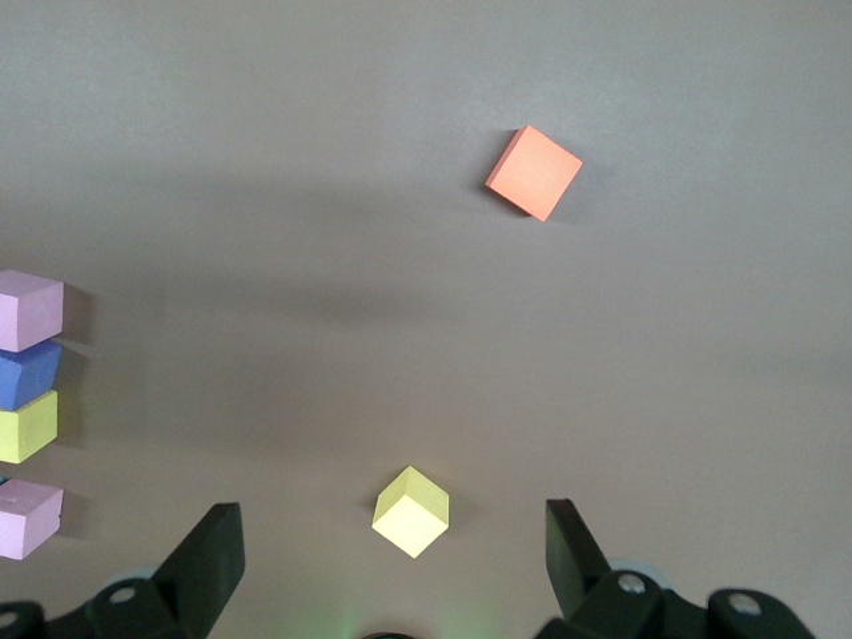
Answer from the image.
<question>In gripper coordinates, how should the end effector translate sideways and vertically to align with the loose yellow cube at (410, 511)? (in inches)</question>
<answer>To line the gripper up with the loose yellow cube at (410, 511) in its own frame, it should move 0.2 in to the left and 7.7 in down.</answer>
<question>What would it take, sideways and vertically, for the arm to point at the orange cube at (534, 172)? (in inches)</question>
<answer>Shift it 4.2 in to the right and 6.2 in up.</answer>
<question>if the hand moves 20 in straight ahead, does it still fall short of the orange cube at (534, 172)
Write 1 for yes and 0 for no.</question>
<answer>0</answer>
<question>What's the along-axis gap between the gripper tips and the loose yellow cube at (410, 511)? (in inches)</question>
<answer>It's 15.0 in.</answer>
